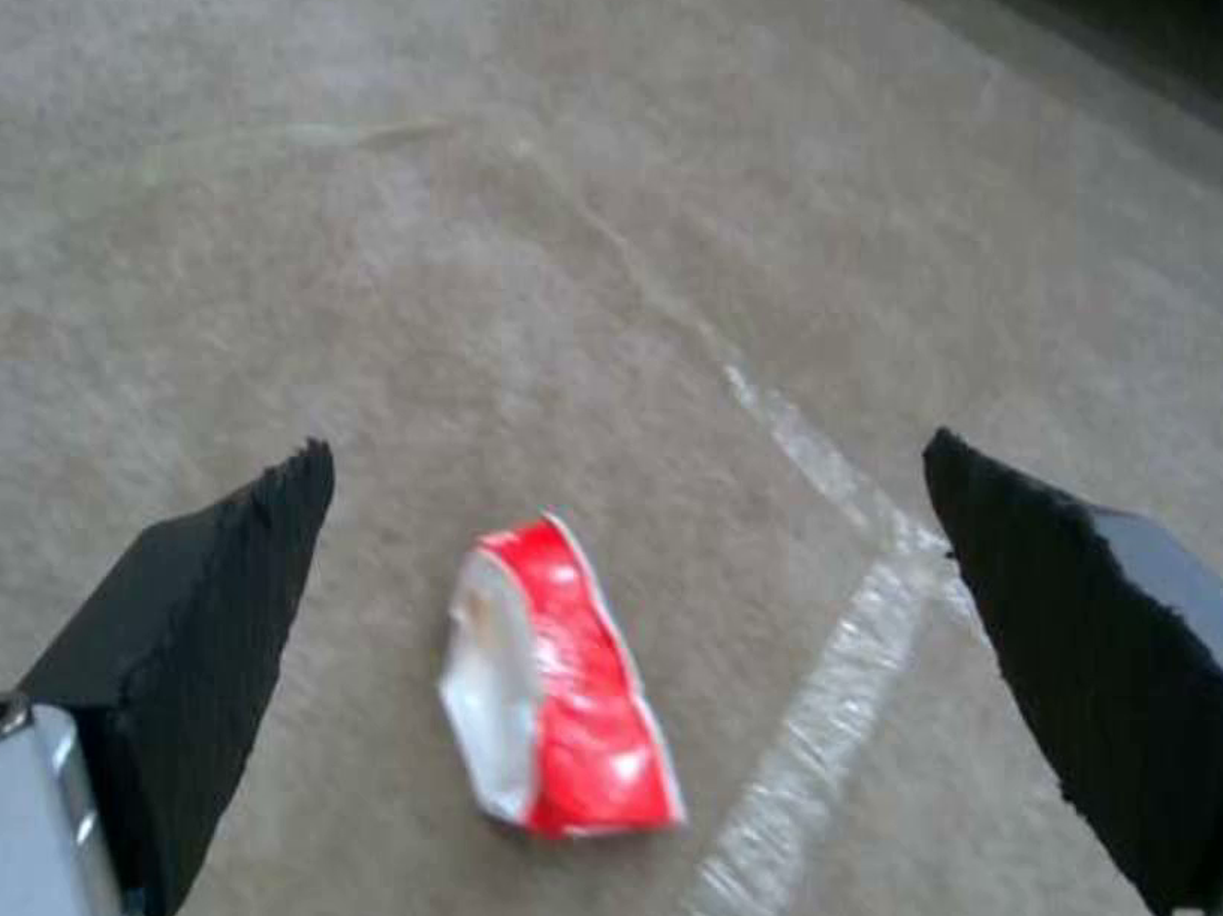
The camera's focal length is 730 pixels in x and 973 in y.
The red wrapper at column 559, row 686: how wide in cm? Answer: 10.4 cm
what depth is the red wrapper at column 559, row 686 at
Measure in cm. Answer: 35.7 cm
